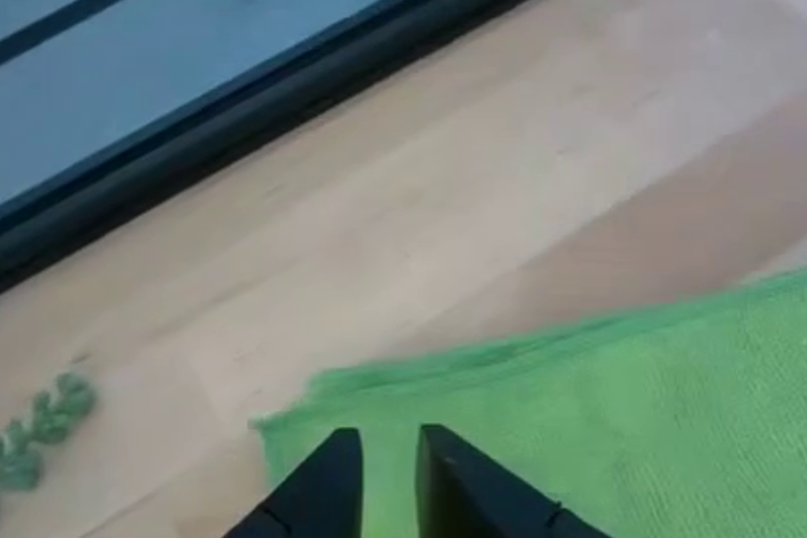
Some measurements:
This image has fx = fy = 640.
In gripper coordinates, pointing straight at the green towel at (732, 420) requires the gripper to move down.
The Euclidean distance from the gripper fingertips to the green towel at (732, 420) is 15.4 centimetres.
